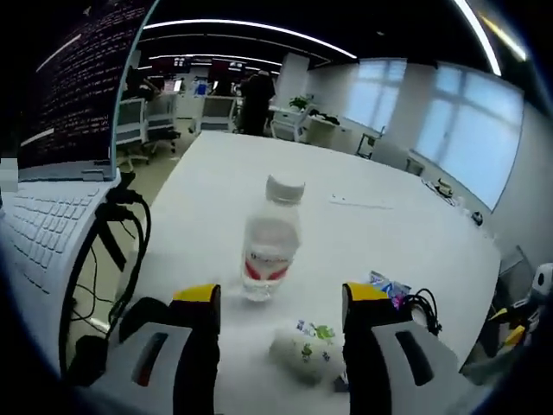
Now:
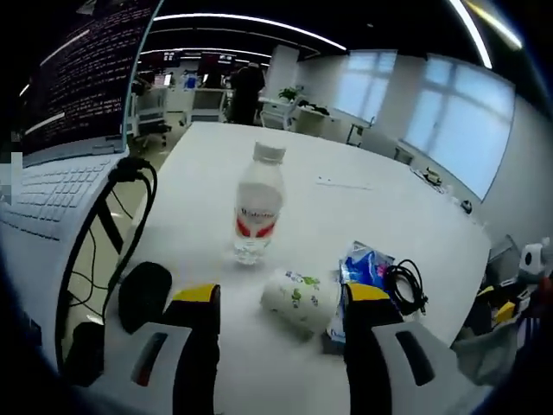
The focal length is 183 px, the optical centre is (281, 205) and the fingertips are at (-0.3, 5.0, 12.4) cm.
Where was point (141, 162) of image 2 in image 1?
[132, 195]
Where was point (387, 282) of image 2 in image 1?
[402, 311]
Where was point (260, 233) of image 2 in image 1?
[272, 276]
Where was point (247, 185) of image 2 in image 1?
[258, 222]
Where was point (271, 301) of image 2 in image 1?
[281, 352]
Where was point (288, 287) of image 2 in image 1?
[299, 340]
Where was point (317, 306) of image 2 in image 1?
[328, 362]
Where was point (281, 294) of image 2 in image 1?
[291, 346]
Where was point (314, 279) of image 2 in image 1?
[328, 330]
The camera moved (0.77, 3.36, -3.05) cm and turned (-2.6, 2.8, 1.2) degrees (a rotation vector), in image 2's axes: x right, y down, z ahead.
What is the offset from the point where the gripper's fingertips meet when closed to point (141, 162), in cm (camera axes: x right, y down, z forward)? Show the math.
Same point in image 1: (132, 195)
Lens distortion: too large to triangulate
Depth by eye ≈ 15.3 cm
Right of the camera ≈ -15.4 cm
Down from the camera ≈ -4.8 cm
Offset = (right, down, depth) − fingertips = (-15.4, -4.8, 15.3) − (-0.3, 5.0, 12.4) = (-15.1, -9.8, 2.9) cm
If I closed now, would that point be between the fingertips? no
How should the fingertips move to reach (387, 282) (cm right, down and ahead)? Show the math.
Same point in image 1: (402, 311)
Lens distortion: too large to triangulate
Depth by eye ≈ 25.8 cm
Right of the camera ≈ 18.4 cm
Down from the camera ≈ 13.2 cm
Offset = (right, down, depth) − fingertips = (18.4, 13.2, 25.8) − (-0.3, 5.0, 12.4) = (18.7, 8.2, 13.4) cm
If I closed now, would that point be between the fingertips? no
